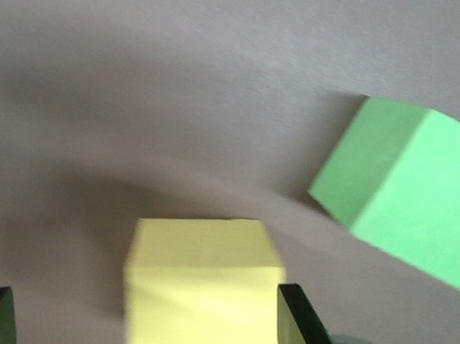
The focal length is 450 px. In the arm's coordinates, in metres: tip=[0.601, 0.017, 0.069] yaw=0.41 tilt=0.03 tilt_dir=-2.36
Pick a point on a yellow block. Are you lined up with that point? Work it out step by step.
Yellow block: at (201, 307)
Spot straight below the gripper: (151, 262)
Error right in the picture ~ 0.021 m
Error up in the picture ~ -0.018 m
Picture right, in the arm's axes = (cos(yaw), sin(yaw)) = (cos(0.41), sin(0.41)) = (0.917, 0.399)
Picture up, in the arm's axes = (-sin(yaw), cos(yaw)) = (-0.399, 0.917)
Move = error right * picture right + error up * picture up = 0.021 * (0.917, 0.399) + (-0.018) * (-0.399, 0.917) = (0.026, -0.008) m
New position = tip + move = (0.601, 0.017) + (0.026, -0.008) = (0.627, 0.009) m
Distance to move = sqrt(0.026**2 + (-0.008)**2) = 0.027 m
Lined up (within 0.02 m)? 0.027 >= 0.02, so no
